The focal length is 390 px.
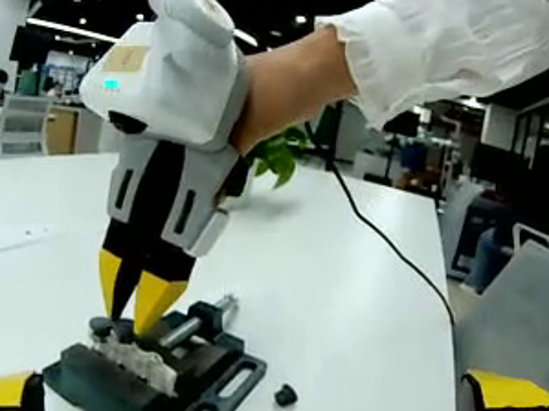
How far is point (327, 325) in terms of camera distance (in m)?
0.44

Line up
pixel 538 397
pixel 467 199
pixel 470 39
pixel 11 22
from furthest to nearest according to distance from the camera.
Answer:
pixel 11 22, pixel 467 199, pixel 470 39, pixel 538 397

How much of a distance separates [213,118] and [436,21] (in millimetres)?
165

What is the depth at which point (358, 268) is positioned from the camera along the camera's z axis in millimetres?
668

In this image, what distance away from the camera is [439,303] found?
1.881ft

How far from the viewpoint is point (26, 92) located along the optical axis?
11.077 ft

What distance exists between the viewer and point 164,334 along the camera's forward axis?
0.30 meters

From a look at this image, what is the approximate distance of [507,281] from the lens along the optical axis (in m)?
0.44

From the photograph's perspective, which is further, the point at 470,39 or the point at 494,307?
the point at 494,307

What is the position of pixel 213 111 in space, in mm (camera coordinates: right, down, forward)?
(-30, -48, 190)

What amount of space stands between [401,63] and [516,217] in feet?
8.63

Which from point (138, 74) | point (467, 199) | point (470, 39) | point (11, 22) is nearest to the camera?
point (138, 74)

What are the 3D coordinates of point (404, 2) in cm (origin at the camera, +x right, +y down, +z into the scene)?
(9.2, -13.9, 23.1)

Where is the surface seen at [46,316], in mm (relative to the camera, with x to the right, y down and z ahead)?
(-224, 110, 325)

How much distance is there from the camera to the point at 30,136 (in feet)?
9.18

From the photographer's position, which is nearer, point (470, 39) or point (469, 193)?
point (470, 39)

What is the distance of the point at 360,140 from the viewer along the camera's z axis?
535.0 centimetres

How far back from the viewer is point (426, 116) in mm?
5272

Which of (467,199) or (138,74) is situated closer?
(138,74)

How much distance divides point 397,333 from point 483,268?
251.2 centimetres

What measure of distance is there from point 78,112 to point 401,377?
5.29 metres

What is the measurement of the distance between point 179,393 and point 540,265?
1.400ft

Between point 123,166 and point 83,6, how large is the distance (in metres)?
6.64
